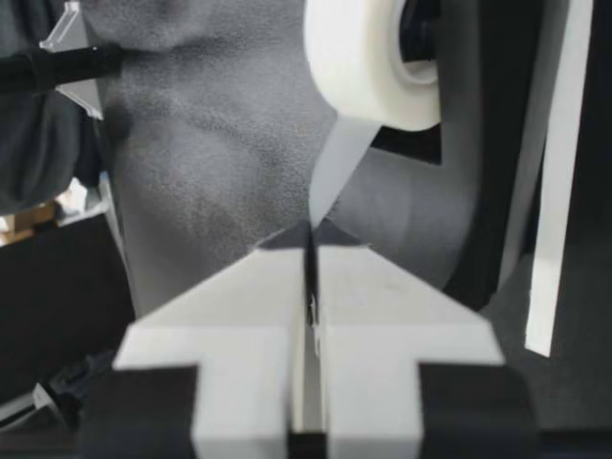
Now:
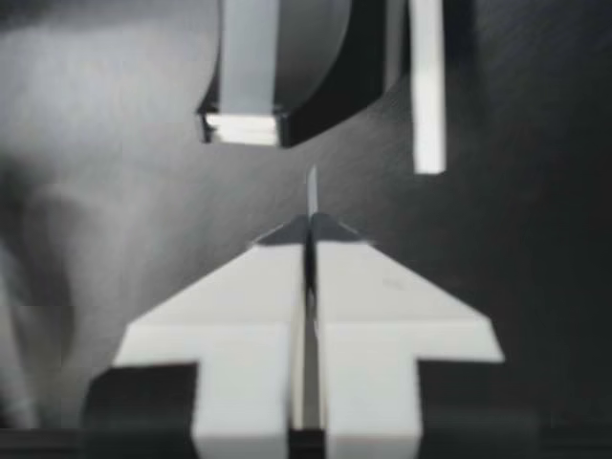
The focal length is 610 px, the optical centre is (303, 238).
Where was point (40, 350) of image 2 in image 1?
hidden
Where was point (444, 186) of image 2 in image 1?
[541, 369]
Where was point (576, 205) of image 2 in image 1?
out of view
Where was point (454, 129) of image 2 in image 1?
[561, 326]
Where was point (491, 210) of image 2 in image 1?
[585, 408]
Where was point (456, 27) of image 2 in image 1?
[580, 239]
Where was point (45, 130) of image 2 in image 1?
[171, 174]
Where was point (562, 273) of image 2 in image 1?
out of view
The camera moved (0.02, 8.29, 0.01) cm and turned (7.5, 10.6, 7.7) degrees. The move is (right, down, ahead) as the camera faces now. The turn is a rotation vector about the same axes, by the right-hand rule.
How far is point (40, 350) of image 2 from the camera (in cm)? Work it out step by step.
Match in image 1: hidden, so can't triangulate
Depth by eye ≈ 42.1 cm
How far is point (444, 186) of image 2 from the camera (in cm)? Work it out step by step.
Match in image 1: (541, 369)
Lens distortion: small
Without the rotation = (541, 369) rotated by (-7.5, -10.6, -7.7) degrees = (444, 420)
Parallax in y = 420 - 186 = 234 px
Pixels from centre = 420 - 238 = 182 px
Depth = (focal length · move down - pixels from centre · move ahead) / parallax = (610 · 8.29 - 182 · 0.01) / 234 = (5056.9 - 1.82) / 234 = 5055.08 / 234 = 21.6 cm
